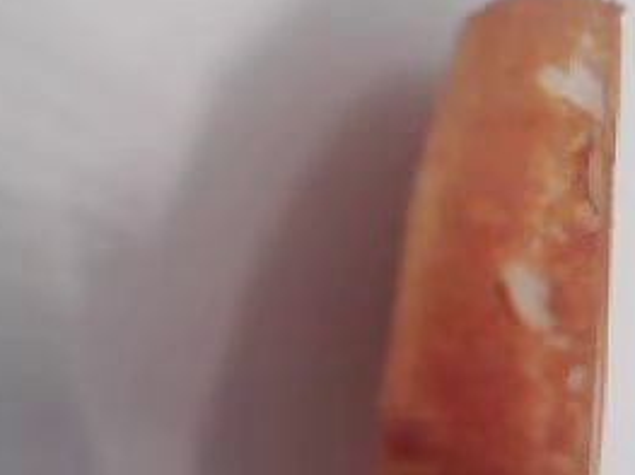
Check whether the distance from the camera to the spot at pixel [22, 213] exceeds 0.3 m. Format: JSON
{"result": false}
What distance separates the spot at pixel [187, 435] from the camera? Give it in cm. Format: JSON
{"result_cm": 14.6}
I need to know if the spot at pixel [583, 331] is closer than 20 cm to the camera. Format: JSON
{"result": true}
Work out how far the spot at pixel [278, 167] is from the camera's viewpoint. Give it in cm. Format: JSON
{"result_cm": 14.6}
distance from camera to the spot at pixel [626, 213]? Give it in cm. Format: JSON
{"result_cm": 19.0}
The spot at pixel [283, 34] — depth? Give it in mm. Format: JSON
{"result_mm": 143}
